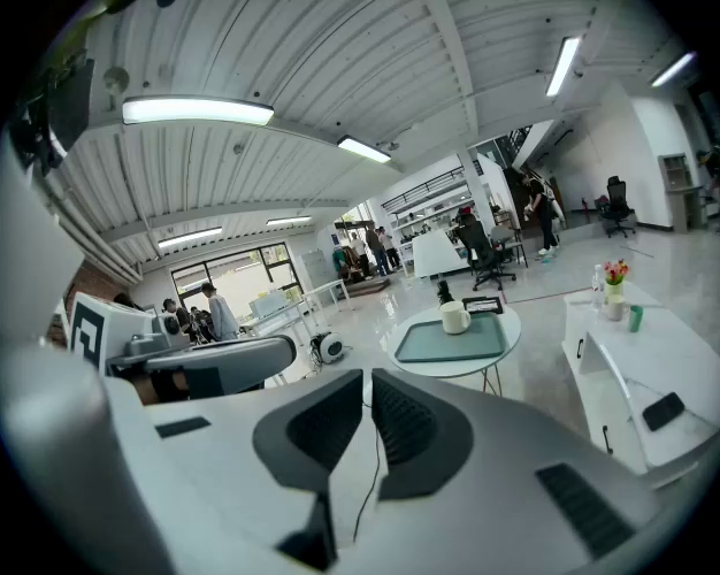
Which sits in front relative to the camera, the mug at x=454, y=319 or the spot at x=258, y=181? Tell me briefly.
The mug at x=454, y=319 is closer to the camera.

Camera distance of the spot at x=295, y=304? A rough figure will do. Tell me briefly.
Looks like 8 feet.

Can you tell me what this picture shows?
A fisheye view past a dark-fingered gripper into a bright, white workshop-like room with tables, office chairs and several people in the background.

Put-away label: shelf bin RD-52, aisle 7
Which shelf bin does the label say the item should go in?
RD-52

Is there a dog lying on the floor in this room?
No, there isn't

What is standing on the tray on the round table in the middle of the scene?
A pale mug

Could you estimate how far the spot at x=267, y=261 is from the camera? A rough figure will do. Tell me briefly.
Around 16 feet.

